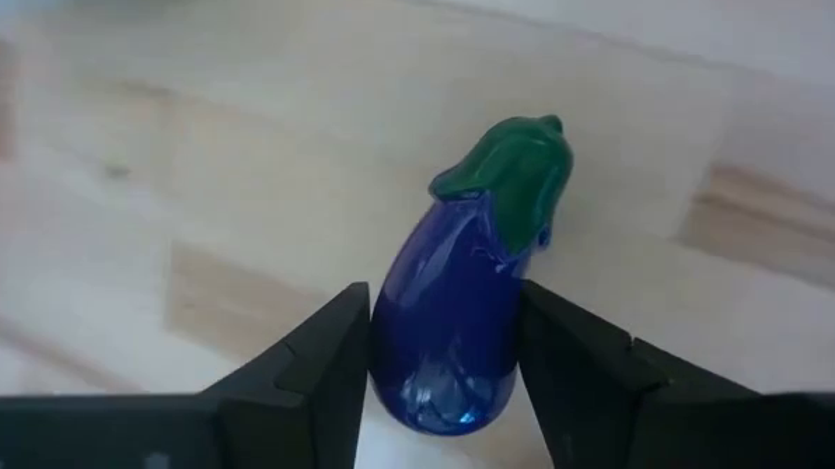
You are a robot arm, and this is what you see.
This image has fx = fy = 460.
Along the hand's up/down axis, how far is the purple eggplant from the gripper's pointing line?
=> up 1.1cm
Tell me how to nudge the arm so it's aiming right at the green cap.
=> right 1.1cm, then up 3.3cm
